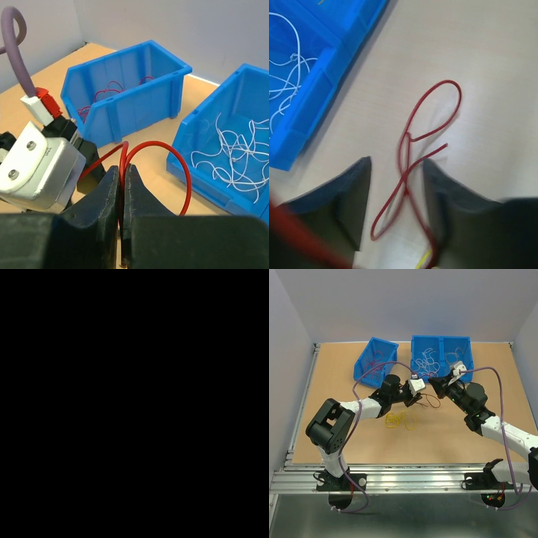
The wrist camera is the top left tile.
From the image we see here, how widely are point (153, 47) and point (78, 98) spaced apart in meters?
0.198

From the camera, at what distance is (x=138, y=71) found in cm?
56.7

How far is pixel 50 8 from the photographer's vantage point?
716 millimetres

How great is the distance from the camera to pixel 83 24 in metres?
0.799

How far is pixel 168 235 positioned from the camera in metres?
0.032

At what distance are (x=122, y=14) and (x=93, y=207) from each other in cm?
68.3

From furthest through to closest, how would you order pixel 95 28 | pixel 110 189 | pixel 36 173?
pixel 95 28, pixel 36 173, pixel 110 189

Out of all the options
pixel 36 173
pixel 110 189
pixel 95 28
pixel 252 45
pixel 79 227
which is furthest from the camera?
pixel 95 28

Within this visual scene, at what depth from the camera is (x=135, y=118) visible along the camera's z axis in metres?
0.473

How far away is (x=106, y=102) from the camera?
15.84 inches

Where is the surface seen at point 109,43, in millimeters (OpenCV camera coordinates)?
(-82, -291, 776)

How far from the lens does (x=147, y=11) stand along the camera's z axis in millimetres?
602

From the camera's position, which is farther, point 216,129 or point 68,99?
point 68,99

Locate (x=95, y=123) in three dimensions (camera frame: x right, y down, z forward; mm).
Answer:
(-69, -19, 426)

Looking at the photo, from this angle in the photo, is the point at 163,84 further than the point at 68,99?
No

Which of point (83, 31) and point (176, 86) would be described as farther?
point (83, 31)

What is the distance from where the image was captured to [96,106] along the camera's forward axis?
396mm

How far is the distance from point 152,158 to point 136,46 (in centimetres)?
25.1

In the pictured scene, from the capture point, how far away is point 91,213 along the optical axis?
7.6 centimetres

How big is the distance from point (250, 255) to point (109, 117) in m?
0.406

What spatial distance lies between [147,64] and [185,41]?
114 millimetres

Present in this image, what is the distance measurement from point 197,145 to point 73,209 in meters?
0.367

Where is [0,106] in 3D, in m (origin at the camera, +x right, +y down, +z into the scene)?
(-0.346, -0.072, 0.613)
